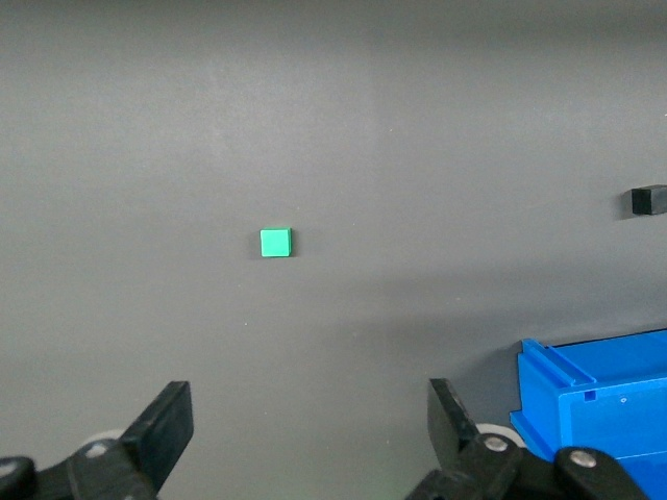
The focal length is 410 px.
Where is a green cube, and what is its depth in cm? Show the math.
Position in the image: (274, 243)
Endpoints: (261, 242), (291, 242)
Size in pixels = 291 - 261 = 30 px
Physical size ≈ 4.2 cm
Distance = focal length × physical size / size in pixels = 410 × 4.2 / 30 = 57.4 cm
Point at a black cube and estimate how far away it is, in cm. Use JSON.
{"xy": [647, 201], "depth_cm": 55.1}
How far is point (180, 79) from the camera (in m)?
0.53
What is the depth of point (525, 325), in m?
0.59
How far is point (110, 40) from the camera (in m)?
0.52
